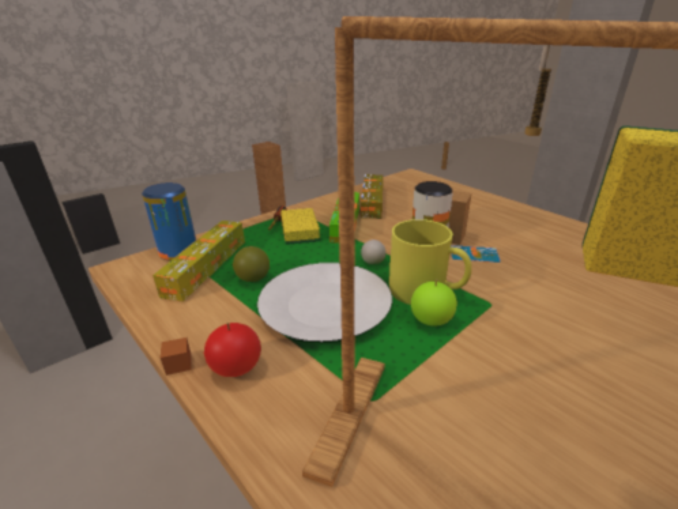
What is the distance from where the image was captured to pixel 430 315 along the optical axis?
543 mm

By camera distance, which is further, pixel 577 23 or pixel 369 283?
pixel 369 283

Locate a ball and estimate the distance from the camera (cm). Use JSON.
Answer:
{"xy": [251, 264], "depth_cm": 64.8}

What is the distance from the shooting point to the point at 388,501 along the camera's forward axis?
361 millimetres

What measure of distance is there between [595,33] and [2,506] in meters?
1.80

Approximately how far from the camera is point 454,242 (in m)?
0.78

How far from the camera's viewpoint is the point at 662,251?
247 mm

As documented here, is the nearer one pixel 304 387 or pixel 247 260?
pixel 304 387

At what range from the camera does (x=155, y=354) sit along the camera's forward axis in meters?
0.54

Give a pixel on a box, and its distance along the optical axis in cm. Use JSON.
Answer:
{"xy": [372, 196], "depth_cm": 89.8}

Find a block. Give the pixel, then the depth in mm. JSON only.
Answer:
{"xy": [176, 355], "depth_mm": 498}

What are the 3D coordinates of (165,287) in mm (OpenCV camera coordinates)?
(-256, 50, 633)

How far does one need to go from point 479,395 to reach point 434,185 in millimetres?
377

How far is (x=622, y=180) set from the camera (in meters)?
0.24

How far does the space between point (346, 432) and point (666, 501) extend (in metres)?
0.30

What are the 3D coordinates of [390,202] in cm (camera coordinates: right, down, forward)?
(12.1, -12.2, 97.2)

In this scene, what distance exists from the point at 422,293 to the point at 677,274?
322 mm

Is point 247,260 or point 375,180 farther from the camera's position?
point 375,180

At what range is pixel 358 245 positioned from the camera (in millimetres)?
785

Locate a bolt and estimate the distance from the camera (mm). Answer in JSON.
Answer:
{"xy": [539, 104], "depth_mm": 238}

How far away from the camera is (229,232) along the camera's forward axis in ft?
2.45
